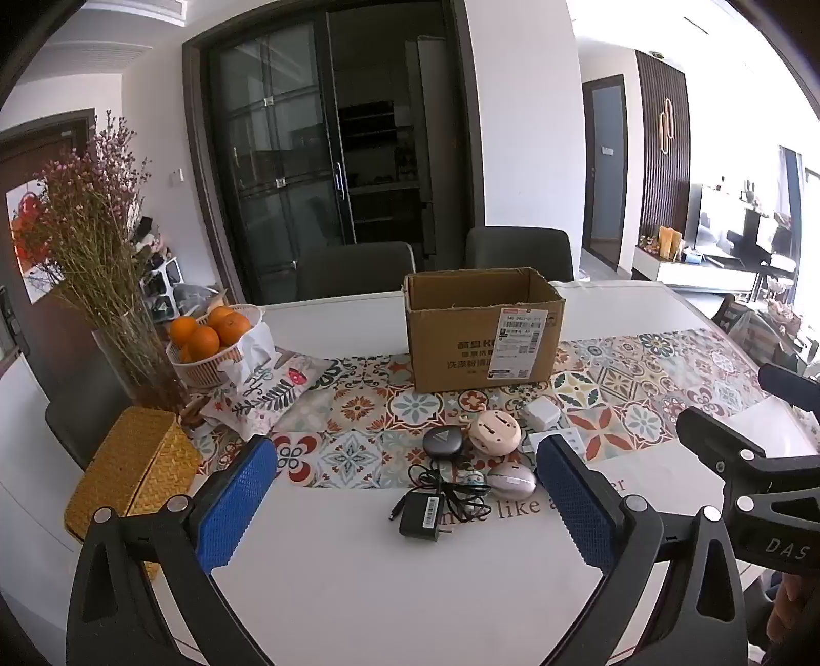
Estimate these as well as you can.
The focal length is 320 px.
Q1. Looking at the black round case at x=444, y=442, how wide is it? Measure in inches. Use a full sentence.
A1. The width across the black round case at x=444, y=442 works out to 2.2 in.

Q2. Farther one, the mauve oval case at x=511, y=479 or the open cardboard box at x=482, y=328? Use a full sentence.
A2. Given the mauve oval case at x=511, y=479 and the open cardboard box at x=482, y=328, the farther one from the lens is the open cardboard box.

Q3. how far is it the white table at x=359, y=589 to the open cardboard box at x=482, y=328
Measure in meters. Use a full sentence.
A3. The estimated distance from the open cardboard box at x=482, y=328 to the white table at x=359, y=589 is 0.377 m.

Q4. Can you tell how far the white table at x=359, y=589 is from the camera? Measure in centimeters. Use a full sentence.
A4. The camera sees the white table at x=359, y=589 at a depth of 26.8 cm.

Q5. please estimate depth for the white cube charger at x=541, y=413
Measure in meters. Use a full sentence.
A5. Relative to the camera, the white cube charger at x=541, y=413 sits at a depth of 0.418 m.

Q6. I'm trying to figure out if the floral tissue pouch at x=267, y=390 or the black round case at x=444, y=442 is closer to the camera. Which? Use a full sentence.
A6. Of the two, the floral tissue pouch at x=267, y=390 and the black round case at x=444, y=442, the one nearest the camera is the black round case.

